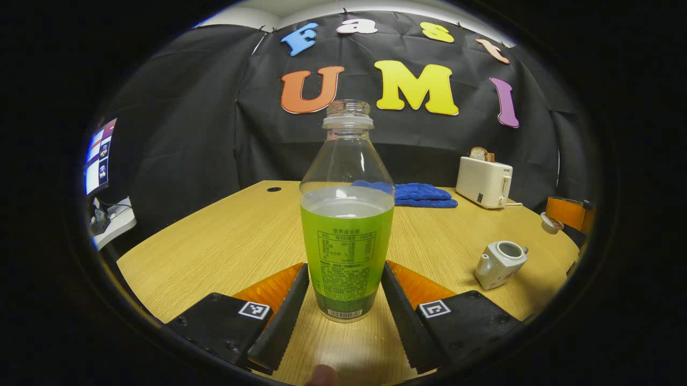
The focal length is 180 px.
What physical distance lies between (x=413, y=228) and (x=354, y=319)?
0.806 feet

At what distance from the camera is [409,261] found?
0.218 metres

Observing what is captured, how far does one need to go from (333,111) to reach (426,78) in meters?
0.713

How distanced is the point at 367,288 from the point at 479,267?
16.0 centimetres

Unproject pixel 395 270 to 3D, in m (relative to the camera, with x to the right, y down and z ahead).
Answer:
(0.043, 0.068, 0.125)

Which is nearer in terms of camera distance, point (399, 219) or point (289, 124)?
point (399, 219)

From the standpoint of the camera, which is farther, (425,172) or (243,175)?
(243,175)

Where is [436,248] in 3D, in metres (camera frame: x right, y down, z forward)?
(0.154, 0.097, 0.244)

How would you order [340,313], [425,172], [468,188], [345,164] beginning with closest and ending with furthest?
[345,164]
[340,313]
[468,188]
[425,172]

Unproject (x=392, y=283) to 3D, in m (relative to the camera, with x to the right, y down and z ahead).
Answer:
(0.036, 0.071, 0.106)

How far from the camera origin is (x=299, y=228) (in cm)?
32.1

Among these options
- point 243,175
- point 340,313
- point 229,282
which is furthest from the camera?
point 243,175

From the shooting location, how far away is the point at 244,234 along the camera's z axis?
0.282 metres

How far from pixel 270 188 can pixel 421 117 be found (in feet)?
2.116

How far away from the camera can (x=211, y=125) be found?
0.569m

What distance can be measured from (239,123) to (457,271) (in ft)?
3.264

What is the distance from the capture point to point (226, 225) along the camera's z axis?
1.006ft

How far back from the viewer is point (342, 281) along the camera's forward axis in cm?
10.4

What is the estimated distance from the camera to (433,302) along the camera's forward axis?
66 millimetres

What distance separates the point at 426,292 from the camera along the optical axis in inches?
3.39

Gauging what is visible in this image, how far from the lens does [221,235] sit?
0.267m

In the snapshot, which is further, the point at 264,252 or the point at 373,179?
the point at 264,252

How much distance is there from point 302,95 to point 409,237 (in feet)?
2.371
